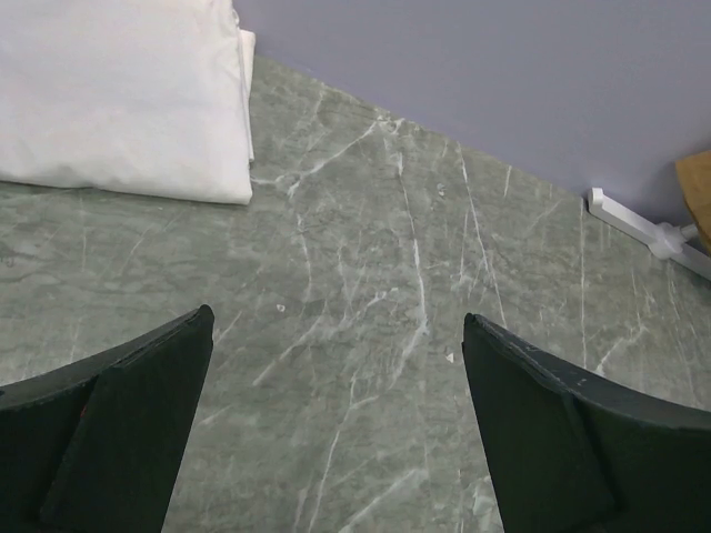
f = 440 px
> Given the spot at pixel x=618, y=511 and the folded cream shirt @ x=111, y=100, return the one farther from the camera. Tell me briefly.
That's the folded cream shirt @ x=111, y=100.
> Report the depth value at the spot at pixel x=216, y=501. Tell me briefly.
28.9 cm, roughly.
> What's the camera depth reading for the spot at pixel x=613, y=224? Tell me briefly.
Around 67.0 cm.
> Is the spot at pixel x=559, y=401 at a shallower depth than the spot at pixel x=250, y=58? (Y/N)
Y
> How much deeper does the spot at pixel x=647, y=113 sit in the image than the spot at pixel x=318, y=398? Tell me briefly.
Approximately 17.6 cm.
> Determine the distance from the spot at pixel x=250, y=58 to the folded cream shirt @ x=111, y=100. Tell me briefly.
Roughly 15.5 cm in a straight line.
